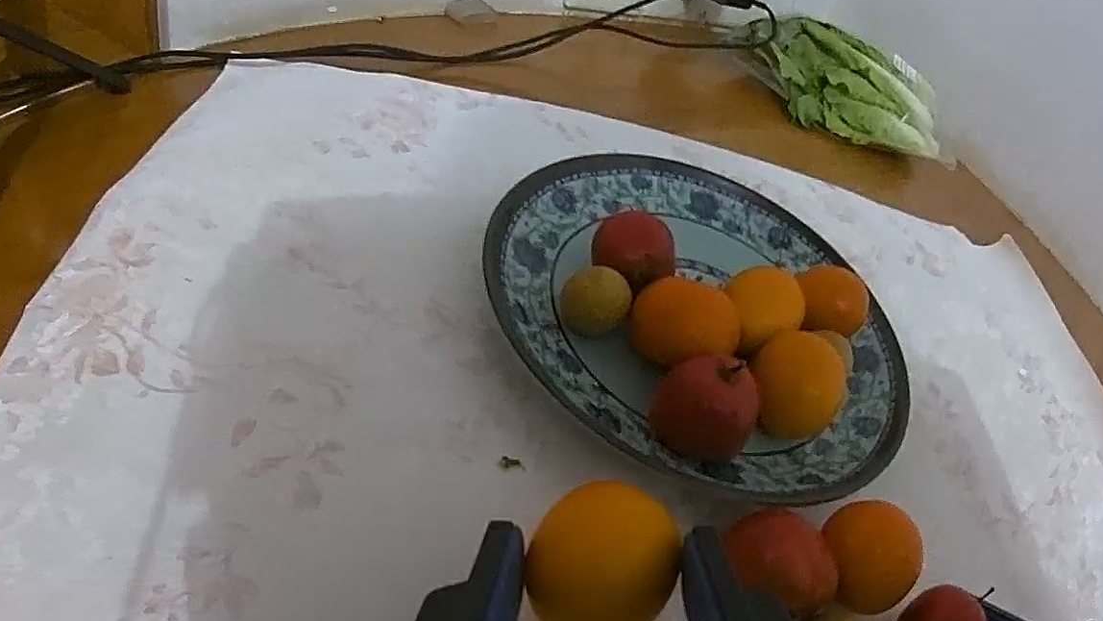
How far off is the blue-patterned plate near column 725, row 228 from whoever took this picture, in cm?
26.4 cm
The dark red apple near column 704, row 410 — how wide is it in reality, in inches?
1.2 in
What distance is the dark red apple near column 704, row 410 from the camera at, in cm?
16.3 cm
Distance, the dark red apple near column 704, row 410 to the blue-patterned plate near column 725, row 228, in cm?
13.3 cm
